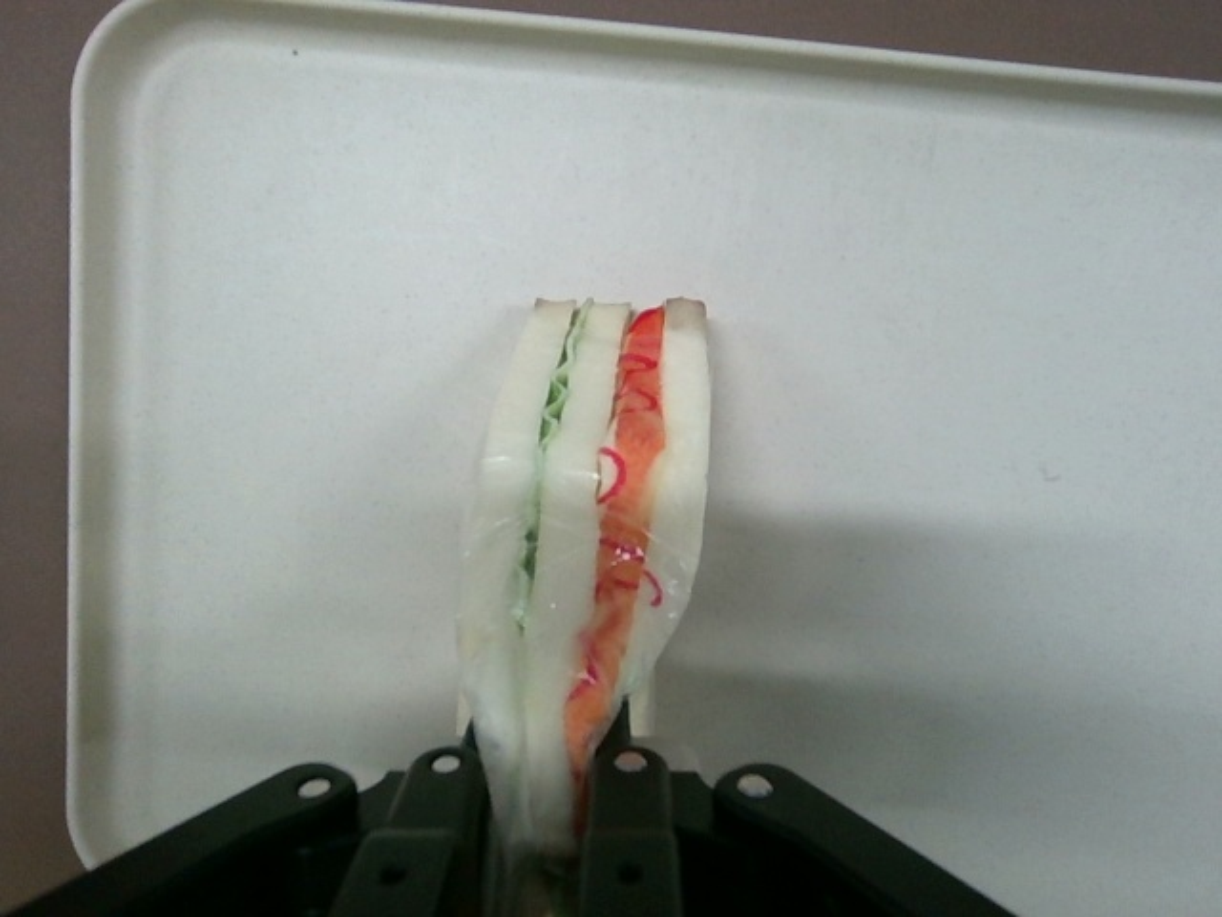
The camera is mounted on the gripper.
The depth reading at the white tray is twenty-two centimetres.
